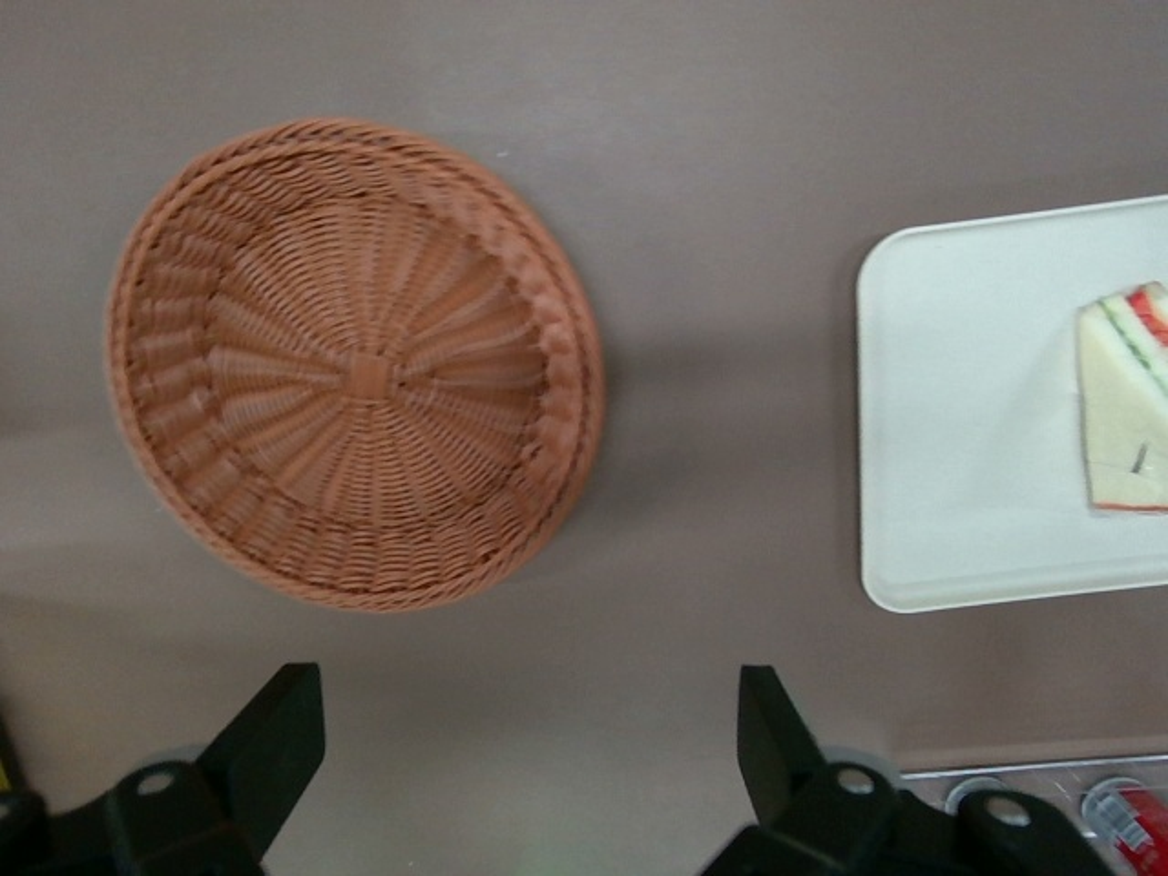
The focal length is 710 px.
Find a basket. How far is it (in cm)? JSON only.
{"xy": [354, 347], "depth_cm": 44.8}
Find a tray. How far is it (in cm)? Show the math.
Pixel: (975, 511)
Opposite edges: (1011, 216), (1017, 599)
Apparent size = sqrt((1017 - 1011)**2 + (599 - 216)**2) = 383 px
Real size ~ 26.8 cm
Distance from the camera = focal length * real size / apparent size = 710 * 26.8 / 383 = 49.7 cm
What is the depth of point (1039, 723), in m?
0.544
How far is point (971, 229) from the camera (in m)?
0.434
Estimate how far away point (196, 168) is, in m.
0.376
